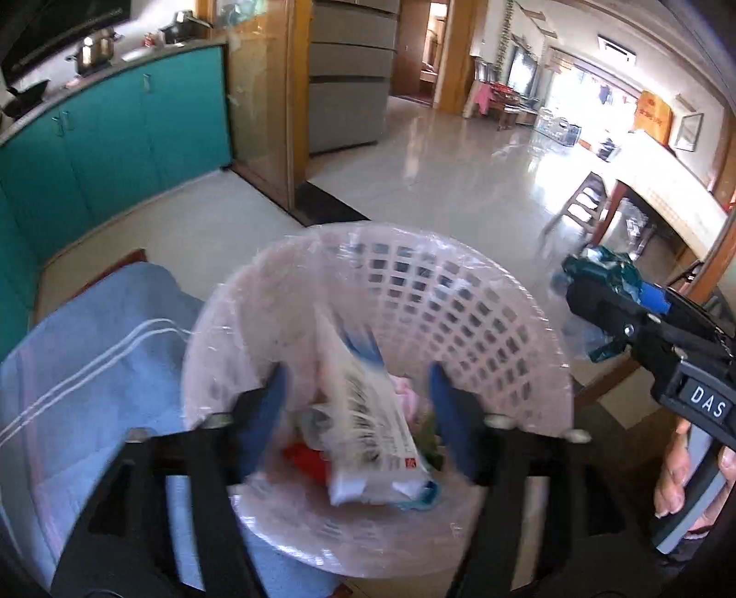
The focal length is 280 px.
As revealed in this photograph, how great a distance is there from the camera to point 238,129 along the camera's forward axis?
1.14m

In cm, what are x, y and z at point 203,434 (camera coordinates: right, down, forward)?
(-4.4, 3.9, 6.5)

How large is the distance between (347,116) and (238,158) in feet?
2.26

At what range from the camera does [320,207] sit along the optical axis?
111.9 centimetres

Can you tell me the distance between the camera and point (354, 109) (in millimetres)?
1451

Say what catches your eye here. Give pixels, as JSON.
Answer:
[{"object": "pink lattice bin", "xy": [459, 304]}]

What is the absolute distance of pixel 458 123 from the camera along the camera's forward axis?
2.81 m

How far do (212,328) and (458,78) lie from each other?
4271 mm

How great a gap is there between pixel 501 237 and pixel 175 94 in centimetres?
168.8

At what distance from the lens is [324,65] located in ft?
3.67

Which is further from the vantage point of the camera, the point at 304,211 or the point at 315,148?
the point at 315,148

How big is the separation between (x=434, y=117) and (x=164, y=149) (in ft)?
9.84

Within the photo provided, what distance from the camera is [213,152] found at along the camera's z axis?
4.015 feet

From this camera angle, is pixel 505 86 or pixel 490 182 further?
pixel 505 86

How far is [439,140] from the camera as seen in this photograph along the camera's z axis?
6.853 feet

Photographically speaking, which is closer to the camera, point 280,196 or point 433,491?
point 433,491

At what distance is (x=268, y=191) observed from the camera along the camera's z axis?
1161 mm

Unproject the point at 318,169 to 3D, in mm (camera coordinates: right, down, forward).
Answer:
(-208, -695, 1426)
